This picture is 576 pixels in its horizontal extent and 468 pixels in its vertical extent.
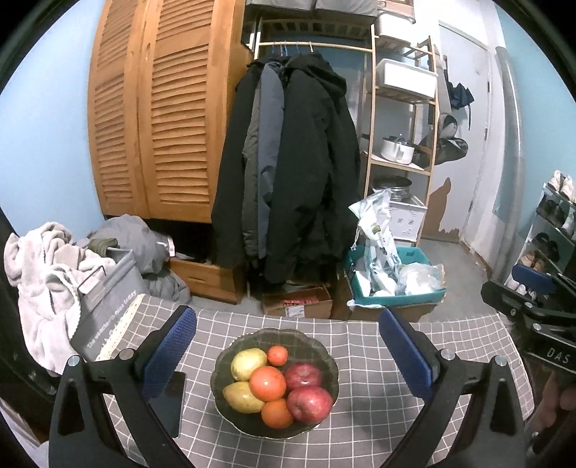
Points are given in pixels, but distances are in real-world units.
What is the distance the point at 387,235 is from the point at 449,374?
786mm

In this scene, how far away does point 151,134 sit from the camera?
2.109ft

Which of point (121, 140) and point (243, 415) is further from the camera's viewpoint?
point (121, 140)

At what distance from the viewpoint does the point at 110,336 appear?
0.387m

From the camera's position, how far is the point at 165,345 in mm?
76

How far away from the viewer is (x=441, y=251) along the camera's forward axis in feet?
5.065

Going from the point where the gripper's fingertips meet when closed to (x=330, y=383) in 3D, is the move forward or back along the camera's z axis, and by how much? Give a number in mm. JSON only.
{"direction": "forward", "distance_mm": 212}

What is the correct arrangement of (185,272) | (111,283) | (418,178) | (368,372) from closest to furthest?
1. (368,372)
2. (111,283)
3. (185,272)
4. (418,178)

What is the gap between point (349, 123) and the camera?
831 mm

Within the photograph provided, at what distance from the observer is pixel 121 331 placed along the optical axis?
1.351ft

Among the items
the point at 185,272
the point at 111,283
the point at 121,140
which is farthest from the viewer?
the point at 185,272

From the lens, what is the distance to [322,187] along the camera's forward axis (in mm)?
634

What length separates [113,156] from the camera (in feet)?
2.279

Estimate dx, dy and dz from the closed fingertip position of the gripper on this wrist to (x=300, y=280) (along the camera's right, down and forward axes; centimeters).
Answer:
(6.7, 14.2, 89.6)

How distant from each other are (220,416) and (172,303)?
12.41 inches

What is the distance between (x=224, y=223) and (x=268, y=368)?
1.618ft

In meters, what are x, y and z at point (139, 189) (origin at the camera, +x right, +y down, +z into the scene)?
(-0.621, -0.224, 0.764)

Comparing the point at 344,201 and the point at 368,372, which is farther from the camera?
the point at 344,201

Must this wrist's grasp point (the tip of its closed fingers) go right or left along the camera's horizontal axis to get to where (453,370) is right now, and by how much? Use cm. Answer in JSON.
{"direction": "right", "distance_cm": 6.0}

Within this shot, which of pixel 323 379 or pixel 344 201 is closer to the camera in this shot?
pixel 323 379

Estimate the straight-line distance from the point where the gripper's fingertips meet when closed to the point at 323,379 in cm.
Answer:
32.6

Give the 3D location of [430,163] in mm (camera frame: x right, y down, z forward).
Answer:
(603, -334, 739)

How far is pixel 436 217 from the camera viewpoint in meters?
1.606

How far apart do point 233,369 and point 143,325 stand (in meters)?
0.283

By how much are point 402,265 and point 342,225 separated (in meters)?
0.298

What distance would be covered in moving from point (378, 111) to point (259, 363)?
1160 millimetres

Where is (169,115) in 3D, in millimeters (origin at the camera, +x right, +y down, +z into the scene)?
(-413, -450, 604)
